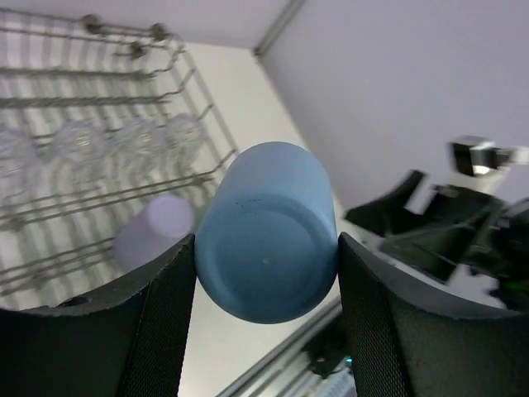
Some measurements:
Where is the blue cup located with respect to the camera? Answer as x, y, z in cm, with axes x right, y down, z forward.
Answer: -0.1, 1.7, 12.9
